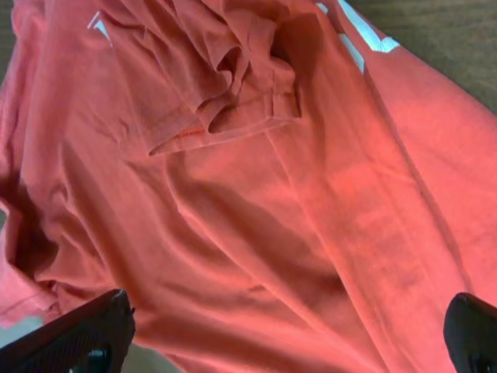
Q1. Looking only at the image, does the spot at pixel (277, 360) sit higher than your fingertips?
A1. no

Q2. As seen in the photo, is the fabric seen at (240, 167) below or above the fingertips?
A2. above

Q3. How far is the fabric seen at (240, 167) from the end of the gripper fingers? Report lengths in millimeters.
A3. around 147 mm

